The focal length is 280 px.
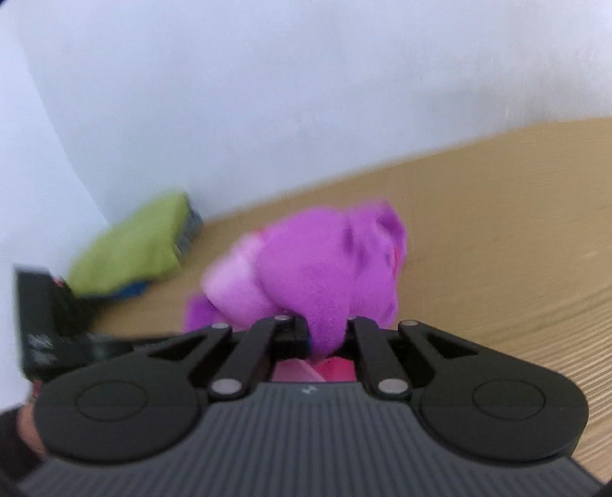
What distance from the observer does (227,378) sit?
0.210ft

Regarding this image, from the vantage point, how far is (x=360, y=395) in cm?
5.8

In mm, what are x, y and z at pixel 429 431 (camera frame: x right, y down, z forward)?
(26, 35, 45)

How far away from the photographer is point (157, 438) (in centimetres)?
4.2

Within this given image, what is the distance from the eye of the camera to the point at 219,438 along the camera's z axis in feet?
0.146

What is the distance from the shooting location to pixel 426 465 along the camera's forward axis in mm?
36

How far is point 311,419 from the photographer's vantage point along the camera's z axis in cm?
5.1

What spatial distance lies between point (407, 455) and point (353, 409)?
1.7 cm

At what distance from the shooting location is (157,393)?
0.055 meters

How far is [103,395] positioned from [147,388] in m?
0.012

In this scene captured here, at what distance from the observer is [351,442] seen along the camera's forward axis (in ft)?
0.145

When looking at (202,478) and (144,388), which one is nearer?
(202,478)

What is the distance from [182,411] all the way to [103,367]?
0.030m

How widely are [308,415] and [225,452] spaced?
0.019 m

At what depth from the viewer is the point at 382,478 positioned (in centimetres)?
3.5

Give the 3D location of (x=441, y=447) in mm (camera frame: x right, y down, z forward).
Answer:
(26, 35, 39)

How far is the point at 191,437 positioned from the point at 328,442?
2.6cm

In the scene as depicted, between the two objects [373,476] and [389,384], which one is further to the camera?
[389,384]

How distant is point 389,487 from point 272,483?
0.061 feet

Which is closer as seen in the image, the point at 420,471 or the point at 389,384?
the point at 420,471

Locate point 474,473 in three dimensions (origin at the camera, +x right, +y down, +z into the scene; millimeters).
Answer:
(30, 37, 31)
